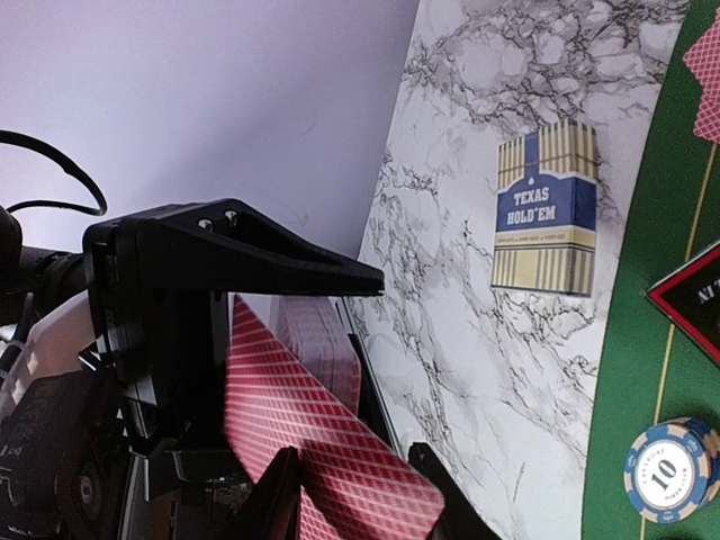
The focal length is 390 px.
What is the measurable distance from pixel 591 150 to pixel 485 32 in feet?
0.58

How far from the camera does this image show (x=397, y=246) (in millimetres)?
428

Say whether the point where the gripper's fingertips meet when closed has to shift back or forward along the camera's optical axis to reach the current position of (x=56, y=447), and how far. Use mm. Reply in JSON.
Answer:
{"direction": "back", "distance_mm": 33}

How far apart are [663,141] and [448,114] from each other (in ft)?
0.76

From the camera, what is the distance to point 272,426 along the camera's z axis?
97 mm

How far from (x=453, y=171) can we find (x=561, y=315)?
17.2cm

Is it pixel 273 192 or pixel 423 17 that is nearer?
pixel 423 17

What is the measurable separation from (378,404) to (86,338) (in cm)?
36.3

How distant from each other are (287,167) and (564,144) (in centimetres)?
42.7

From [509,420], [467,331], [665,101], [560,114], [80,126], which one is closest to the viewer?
[665,101]

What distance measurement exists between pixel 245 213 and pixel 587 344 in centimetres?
17.2

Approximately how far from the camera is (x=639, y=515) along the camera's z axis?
11.0cm

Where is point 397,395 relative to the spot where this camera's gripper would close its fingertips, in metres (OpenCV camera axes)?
(0.047, 0.079, 0.288)

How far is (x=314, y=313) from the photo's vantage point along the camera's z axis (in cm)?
10.9

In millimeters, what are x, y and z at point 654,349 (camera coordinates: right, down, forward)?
(128, 35, 126)

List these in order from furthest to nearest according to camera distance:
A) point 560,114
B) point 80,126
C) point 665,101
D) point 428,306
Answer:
1. point 80,126
2. point 428,306
3. point 560,114
4. point 665,101

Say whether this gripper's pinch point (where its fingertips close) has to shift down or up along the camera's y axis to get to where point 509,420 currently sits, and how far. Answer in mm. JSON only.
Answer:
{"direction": "down", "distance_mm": 43}

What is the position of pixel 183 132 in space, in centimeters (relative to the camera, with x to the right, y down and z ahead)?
(-23.2, -18.8, 48.3)

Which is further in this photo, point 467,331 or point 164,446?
point 467,331

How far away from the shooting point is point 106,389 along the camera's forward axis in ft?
0.29

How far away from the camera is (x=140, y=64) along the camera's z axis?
0.42 meters

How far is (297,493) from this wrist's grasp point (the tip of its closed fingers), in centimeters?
1.7

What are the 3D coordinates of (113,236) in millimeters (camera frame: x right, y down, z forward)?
(-78, -10, 111)

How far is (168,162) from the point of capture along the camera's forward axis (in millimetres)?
500

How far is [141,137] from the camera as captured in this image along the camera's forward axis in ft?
1.55

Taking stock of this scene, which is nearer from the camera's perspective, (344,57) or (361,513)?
(361,513)

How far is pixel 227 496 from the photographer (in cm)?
272.3
